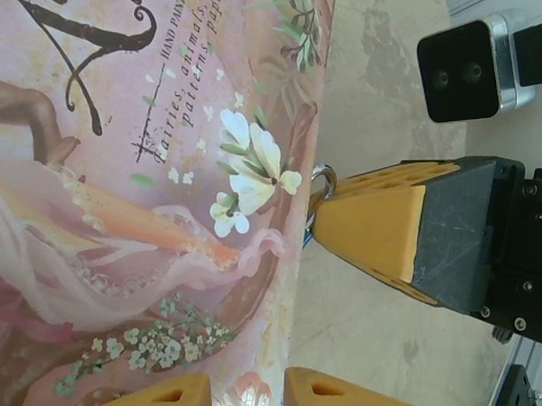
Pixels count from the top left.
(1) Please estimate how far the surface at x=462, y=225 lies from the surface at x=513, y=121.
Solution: approx. 7 cm
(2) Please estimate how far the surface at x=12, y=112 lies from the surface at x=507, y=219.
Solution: approx. 18 cm
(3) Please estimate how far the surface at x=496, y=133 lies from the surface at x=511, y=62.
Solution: approx. 3 cm
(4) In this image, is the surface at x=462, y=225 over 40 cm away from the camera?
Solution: no
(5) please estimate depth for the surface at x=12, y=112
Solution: approx. 8 cm
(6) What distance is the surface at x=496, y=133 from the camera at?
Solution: approx. 21 cm
